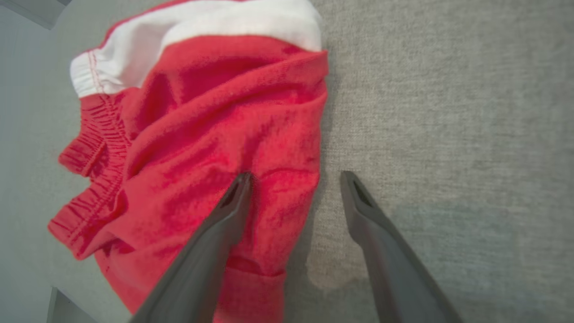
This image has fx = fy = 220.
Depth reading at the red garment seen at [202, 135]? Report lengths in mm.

About 109 mm

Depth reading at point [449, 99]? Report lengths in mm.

About 89 mm

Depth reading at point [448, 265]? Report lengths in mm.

About 82 mm

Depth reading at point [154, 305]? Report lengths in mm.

About 53 mm

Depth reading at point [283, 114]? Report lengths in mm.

About 95 mm

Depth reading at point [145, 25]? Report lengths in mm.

About 98 mm

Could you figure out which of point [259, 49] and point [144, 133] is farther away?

Point [144, 133]

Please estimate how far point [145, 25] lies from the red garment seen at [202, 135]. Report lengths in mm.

About 55 mm

